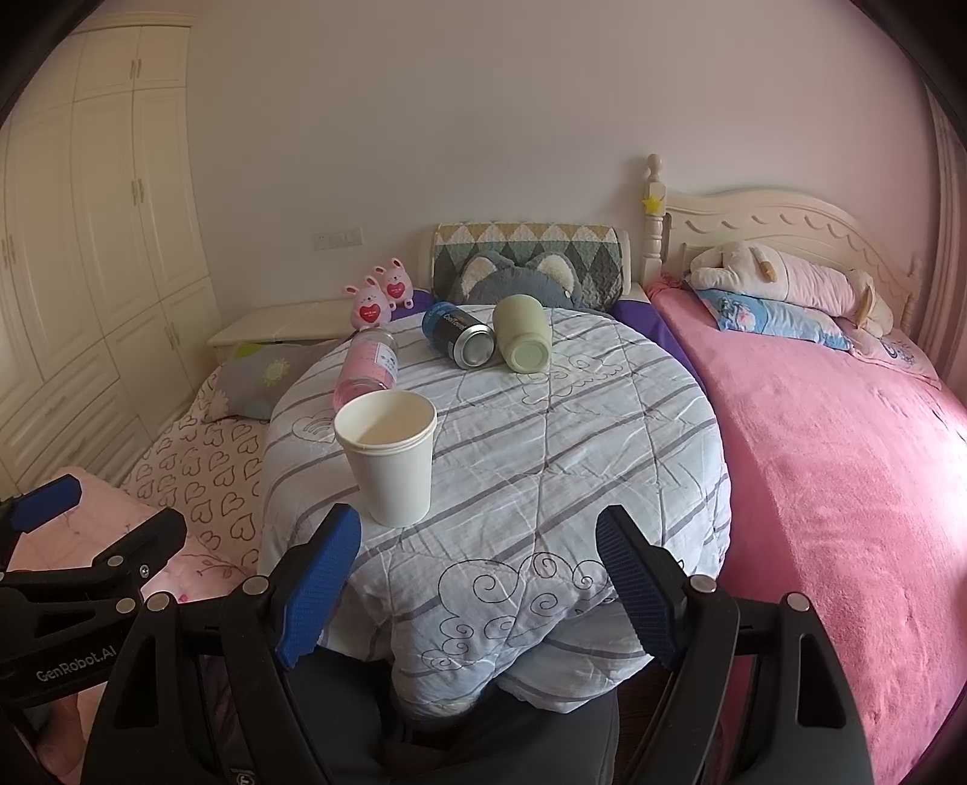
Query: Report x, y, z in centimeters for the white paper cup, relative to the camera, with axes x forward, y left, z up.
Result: (26.0, 6.5, -1.3)
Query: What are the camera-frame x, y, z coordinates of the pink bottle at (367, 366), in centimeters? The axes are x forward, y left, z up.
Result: (38.2, 11.5, 5.0)
